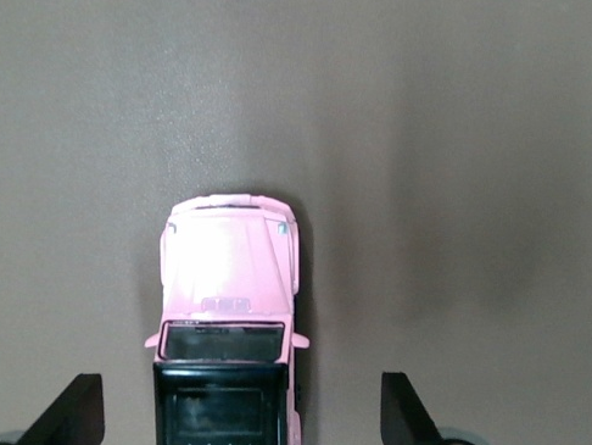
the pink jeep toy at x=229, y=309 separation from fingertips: 2.6 cm
